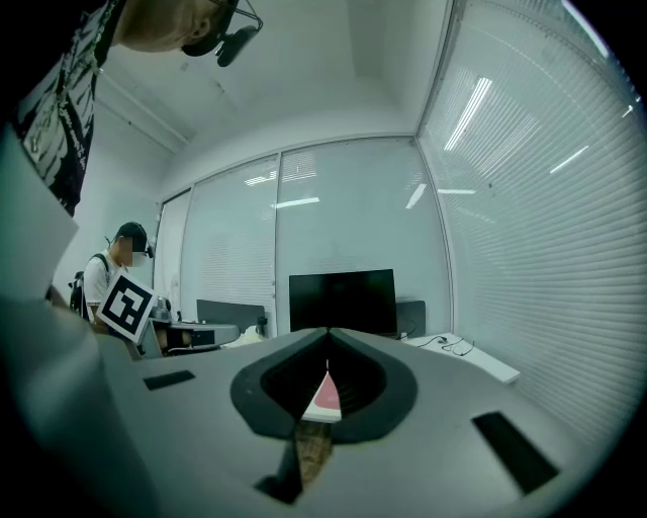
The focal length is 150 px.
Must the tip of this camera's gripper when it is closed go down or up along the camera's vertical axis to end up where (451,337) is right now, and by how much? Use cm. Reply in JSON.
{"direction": "down", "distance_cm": 46.6}

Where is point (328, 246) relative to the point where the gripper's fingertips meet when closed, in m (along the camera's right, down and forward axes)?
(0.022, -0.122, 0.983)

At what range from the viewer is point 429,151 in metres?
0.945

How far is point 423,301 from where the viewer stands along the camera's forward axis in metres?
0.872

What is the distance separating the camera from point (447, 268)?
2.962 feet

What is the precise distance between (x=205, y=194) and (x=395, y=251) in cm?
208.2

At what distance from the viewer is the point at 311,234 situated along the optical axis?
112.7 centimetres

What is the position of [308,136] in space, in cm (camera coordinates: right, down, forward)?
(-17.1, -119.5, 129.0)

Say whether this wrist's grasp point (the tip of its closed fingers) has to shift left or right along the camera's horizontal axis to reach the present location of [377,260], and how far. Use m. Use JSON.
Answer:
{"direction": "right", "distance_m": 0.358}

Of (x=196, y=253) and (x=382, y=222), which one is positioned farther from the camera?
(x=196, y=253)

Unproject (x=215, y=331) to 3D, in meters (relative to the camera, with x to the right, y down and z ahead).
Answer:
(-0.143, 0.098, 0.162)

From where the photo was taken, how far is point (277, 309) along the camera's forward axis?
1.093 metres

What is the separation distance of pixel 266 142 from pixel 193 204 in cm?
117.2

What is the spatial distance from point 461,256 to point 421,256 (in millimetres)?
266

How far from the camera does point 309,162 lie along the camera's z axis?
1235 millimetres

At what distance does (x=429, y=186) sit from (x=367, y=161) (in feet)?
1.767

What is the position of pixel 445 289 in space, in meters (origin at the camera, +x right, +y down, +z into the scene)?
(0.824, 0.234, 0.888)

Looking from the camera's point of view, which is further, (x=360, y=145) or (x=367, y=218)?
(x=360, y=145)

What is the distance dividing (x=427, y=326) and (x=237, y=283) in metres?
1.505

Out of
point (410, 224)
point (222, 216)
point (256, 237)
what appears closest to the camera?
point (410, 224)

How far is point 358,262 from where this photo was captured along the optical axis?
40.68 inches

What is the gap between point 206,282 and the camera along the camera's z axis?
1.276m

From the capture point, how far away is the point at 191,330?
13.8 centimetres

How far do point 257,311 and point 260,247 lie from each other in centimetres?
50.7

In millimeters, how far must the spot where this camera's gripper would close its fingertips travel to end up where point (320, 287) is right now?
791

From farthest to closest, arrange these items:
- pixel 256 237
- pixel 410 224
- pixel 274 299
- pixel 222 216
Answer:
1. pixel 222 216
2. pixel 256 237
3. pixel 274 299
4. pixel 410 224
